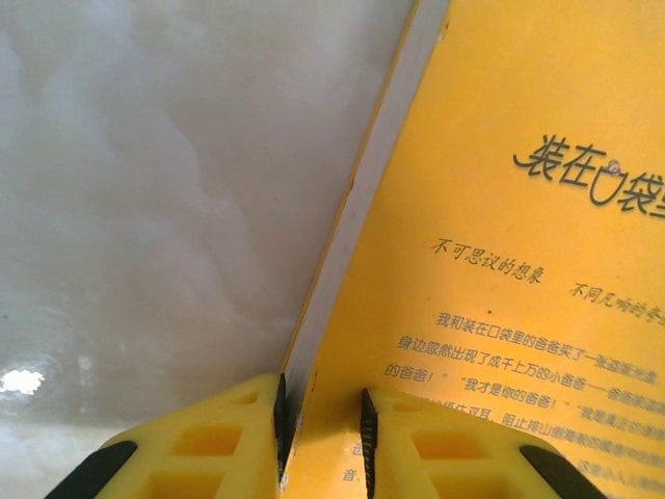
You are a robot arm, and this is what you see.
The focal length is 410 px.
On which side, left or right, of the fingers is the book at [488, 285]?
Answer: For the book at [488, 285], it's right.
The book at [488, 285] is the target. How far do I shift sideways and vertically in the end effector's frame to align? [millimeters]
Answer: The gripper should go 36 mm right and 25 mm up.
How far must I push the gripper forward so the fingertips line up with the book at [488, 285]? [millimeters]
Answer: 11 mm or so.
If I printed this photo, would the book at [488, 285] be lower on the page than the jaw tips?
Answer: No.
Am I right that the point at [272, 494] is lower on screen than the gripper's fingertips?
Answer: Yes.
